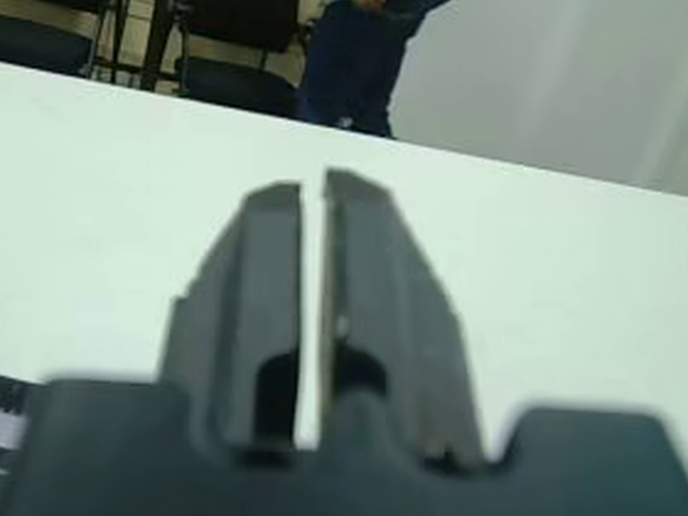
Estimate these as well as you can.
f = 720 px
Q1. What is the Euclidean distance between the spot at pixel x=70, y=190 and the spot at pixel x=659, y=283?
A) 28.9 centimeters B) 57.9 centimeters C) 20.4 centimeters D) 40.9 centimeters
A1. D) 40.9 centimeters

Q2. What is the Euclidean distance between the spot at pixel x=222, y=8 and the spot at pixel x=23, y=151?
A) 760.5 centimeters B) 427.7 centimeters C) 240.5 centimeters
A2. C) 240.5 centimeters

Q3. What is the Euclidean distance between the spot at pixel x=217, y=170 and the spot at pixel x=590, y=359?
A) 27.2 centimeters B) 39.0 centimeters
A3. A) 27.2 centimeters

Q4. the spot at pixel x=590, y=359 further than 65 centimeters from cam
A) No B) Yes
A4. A) No

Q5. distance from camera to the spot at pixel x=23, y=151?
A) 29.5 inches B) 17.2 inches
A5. B) 17.2 inches

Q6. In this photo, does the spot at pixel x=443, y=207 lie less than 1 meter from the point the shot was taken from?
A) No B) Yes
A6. B) Yes

